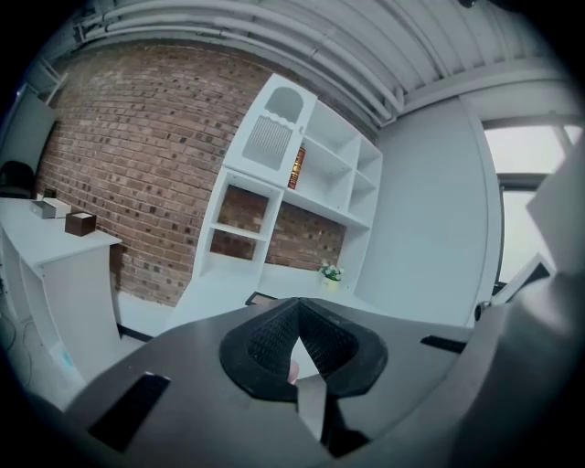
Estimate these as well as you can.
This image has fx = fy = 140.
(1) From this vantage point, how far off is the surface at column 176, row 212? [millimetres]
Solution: approx. 675 mm
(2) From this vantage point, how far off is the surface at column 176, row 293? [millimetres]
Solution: approx. 699 mm
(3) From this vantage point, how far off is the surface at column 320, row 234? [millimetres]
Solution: approx. 1105 mm
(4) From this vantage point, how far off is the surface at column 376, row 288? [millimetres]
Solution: approx. 1076 mm
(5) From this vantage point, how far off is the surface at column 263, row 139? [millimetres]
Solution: approx. 562 mm
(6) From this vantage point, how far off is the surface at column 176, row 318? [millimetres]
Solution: approx. 268 mm
